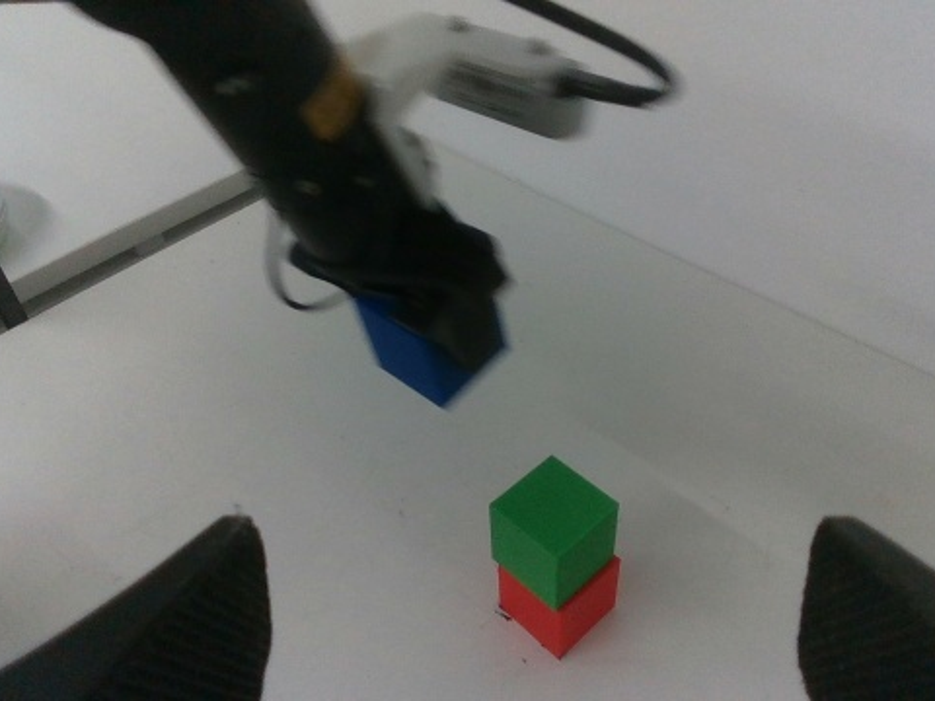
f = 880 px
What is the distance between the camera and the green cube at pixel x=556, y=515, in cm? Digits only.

45.7

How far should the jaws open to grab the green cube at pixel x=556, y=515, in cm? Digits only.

6.5

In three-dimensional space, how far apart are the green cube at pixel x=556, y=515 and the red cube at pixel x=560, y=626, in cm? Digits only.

7.1

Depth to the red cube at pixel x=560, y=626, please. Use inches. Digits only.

19.1

